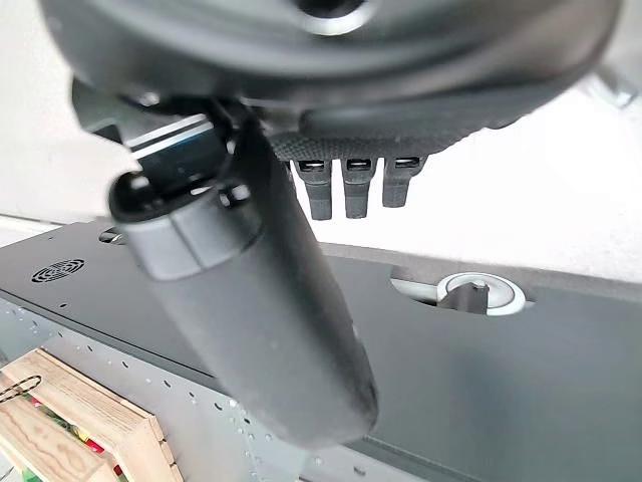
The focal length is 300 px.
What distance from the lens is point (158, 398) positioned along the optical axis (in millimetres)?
473

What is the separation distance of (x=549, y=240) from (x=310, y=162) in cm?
55.3

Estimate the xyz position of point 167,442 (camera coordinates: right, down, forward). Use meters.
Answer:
(-0.260, 0.324, 0.524)

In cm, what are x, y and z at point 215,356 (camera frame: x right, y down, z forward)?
(-2.4, 2.4, 6.9)

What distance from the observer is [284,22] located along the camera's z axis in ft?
0.134

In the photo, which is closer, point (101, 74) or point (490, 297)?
point (101, 74)

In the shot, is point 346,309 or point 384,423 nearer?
point 346,309

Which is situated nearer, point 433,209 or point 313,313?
point 313,313

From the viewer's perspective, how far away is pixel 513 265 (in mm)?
561

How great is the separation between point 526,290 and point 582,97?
11.69 inches

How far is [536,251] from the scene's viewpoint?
53.6cm

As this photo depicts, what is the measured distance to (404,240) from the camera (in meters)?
0.633

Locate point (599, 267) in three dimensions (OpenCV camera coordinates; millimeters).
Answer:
(477, 22, 506)

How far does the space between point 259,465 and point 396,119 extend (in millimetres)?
469

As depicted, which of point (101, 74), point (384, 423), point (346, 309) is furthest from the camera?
point (384, 423)

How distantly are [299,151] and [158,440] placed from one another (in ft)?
1.941

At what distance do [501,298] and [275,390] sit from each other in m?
0.527

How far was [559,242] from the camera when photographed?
51.5 cm

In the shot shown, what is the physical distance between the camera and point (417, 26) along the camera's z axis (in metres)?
0.041

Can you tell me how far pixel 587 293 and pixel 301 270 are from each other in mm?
600

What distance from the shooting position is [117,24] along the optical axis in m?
0.041

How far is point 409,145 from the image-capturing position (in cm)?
9.5

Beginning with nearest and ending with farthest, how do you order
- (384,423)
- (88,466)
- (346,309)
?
(346,309) < (384,423) < (88,466)
